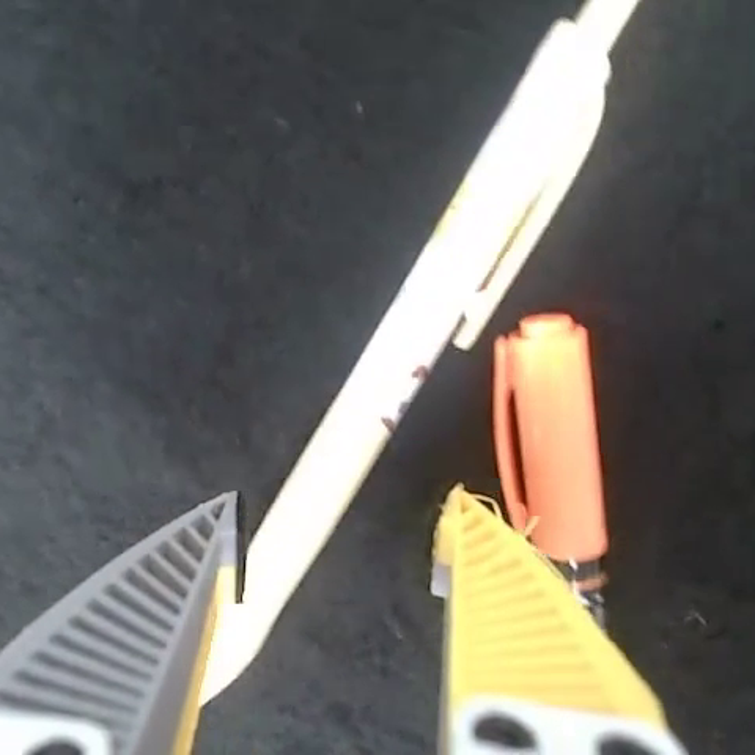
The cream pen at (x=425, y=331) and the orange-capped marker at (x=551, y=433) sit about 3.0 cm from each other.
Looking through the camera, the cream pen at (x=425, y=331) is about 13.4 cm away.
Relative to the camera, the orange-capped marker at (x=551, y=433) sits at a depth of 13.2 cm.
